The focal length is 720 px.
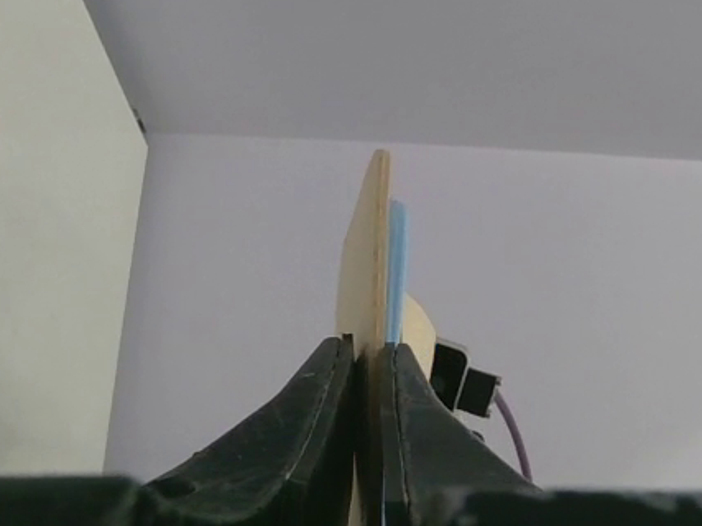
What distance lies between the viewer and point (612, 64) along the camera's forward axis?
0.75m

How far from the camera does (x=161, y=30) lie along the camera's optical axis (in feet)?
2.46

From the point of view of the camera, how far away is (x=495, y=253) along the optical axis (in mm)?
882

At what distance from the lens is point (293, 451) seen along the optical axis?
0.287 feet

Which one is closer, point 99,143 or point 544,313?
point 99,143

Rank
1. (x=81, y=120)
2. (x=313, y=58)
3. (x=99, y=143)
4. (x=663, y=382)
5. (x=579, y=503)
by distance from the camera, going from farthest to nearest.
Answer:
(x=663, y=382), (x=313, y=58), (x=99, y=143), (x=81, y=120), (x=579, y=503)

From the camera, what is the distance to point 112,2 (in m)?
0.72

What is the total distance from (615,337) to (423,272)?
0.25 meters

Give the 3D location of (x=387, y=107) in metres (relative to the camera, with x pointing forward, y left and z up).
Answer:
(0.854, -0.045, 0.185)

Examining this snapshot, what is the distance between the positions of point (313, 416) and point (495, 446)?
74.2 centimetres

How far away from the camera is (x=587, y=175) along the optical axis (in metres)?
0.92

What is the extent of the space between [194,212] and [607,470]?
57.9 centimetres

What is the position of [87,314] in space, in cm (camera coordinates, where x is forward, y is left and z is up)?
(70.0, 25.1, -5.0)

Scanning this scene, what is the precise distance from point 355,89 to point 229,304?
0.952 feet

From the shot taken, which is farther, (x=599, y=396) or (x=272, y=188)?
(x=272, y=188)

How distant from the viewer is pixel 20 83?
0.55 m

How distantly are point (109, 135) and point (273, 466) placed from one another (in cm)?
72.4

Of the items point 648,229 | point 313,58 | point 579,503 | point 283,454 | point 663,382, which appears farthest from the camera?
point 648,229

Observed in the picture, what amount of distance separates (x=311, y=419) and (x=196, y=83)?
786mm

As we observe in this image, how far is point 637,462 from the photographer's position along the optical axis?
2.634 feet

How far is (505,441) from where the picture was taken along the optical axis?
79.9 cm

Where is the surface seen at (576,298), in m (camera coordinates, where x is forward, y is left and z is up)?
(0.866, -0.280, -0.044)

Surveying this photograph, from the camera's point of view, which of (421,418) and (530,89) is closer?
(421,418)
